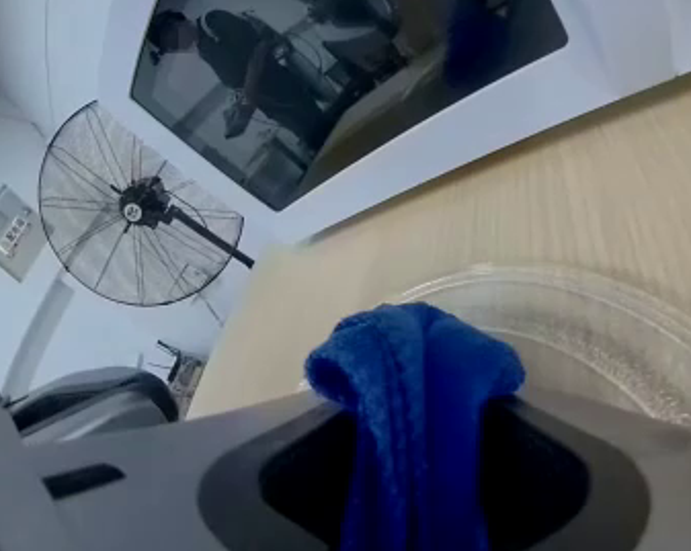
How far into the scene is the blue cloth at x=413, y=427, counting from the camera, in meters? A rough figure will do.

0.09 m

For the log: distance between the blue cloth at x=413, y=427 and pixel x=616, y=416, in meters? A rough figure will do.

0.06 m

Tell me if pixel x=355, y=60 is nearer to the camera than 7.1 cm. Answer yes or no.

no

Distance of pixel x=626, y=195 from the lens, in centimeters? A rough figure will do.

10 cm

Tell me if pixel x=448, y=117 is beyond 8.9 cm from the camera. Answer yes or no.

yes

